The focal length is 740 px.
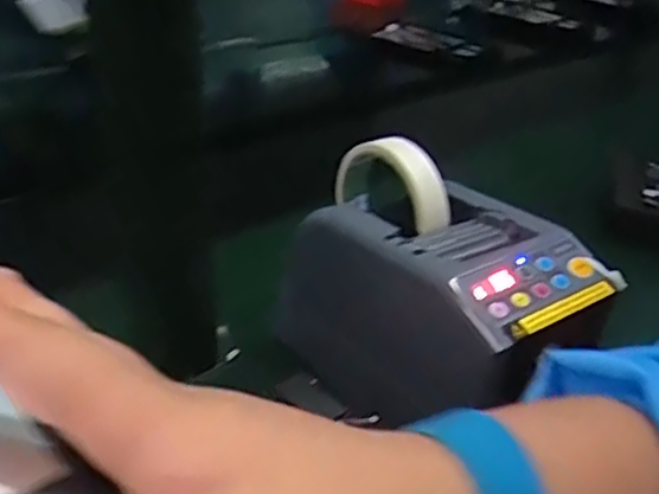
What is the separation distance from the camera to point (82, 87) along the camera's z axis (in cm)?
141.3

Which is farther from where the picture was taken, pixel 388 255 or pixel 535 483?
pixel 388 255

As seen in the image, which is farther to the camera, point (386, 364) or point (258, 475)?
point (386, 364)

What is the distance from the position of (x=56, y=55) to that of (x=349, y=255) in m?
1.114

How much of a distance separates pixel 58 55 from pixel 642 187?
1.056 metres

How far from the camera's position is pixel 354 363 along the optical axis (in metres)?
0.468

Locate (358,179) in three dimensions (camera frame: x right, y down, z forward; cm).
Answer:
(2.1, -4.7, 52.3)

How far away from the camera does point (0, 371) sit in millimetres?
169

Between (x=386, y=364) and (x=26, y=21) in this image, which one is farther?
(x=26, y=21)

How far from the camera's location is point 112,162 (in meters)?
1.460

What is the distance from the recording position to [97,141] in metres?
1.449

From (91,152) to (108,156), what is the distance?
0.030 metres

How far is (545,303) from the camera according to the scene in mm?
393

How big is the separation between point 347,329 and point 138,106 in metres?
1.054

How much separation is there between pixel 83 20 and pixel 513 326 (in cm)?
120.3

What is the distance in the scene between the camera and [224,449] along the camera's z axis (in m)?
0.160

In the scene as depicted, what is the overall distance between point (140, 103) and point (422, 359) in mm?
1118

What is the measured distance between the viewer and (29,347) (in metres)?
0.169

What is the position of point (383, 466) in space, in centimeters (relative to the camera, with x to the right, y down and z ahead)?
(1.2, 5.0, 16.7)

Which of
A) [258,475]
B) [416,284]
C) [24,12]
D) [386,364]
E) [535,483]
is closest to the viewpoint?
[258,475]

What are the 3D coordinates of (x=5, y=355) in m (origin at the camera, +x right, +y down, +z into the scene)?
(-0.068, 0.023, 0.169)

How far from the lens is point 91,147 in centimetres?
145.1

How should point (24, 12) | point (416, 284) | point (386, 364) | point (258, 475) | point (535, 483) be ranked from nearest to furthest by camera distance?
point (258, 475), point (535, 483), point (416, 284), point (386, 364), point (24, 12)
